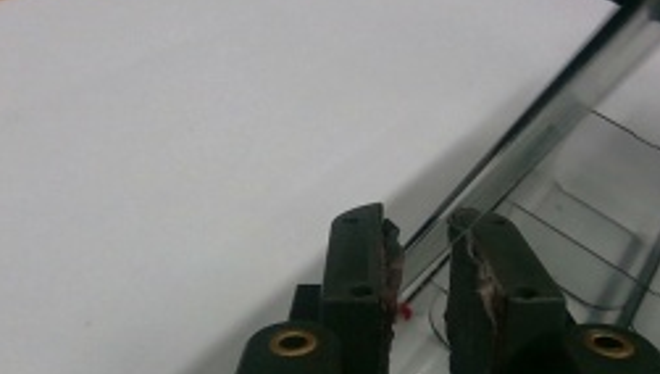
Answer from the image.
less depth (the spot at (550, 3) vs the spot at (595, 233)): the spot at (595, 233)
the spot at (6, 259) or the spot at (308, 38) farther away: the spot at (308, 38)
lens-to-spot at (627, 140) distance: 9.6 inches
